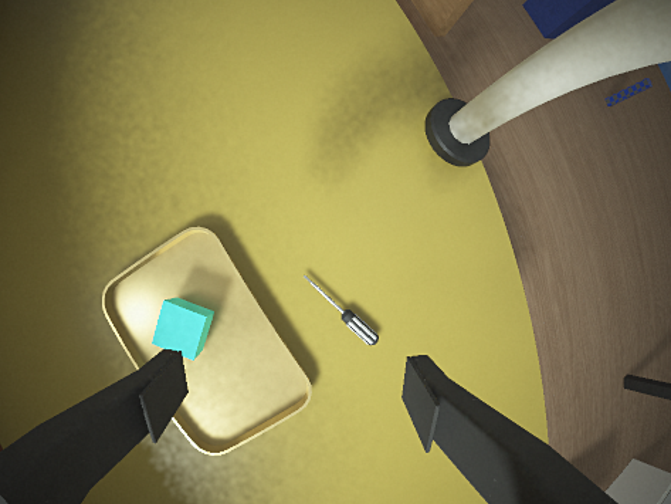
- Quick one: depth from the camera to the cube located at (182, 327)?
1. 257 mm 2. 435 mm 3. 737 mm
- 1
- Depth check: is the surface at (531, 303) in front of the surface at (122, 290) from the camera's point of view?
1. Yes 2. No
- 2
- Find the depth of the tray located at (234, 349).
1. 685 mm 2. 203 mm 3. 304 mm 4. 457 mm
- 3
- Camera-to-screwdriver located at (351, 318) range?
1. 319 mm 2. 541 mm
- 1
